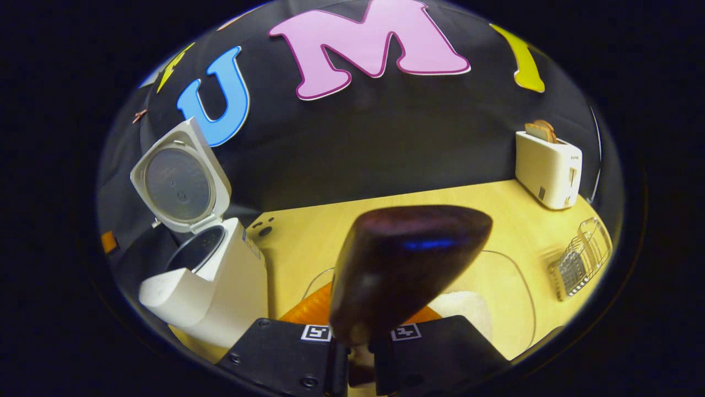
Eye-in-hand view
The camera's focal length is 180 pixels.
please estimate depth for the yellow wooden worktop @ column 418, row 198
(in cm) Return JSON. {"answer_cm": 45.1}
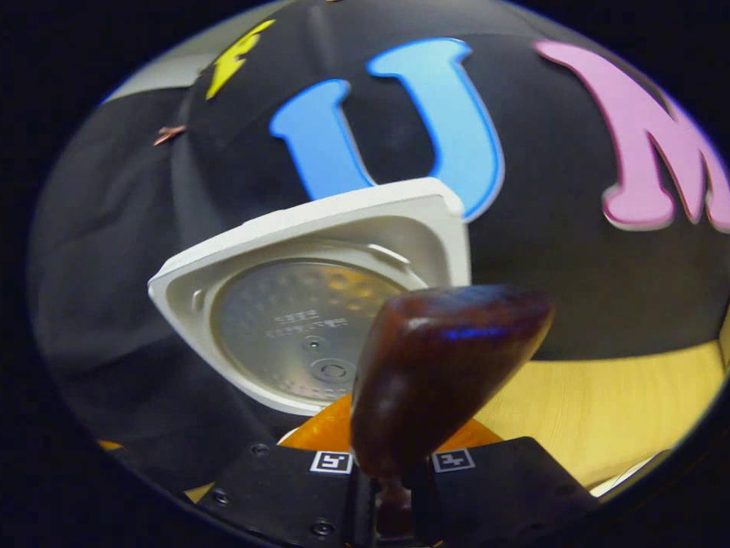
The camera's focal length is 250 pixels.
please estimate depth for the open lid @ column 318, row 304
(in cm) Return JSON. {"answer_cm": 15.2}
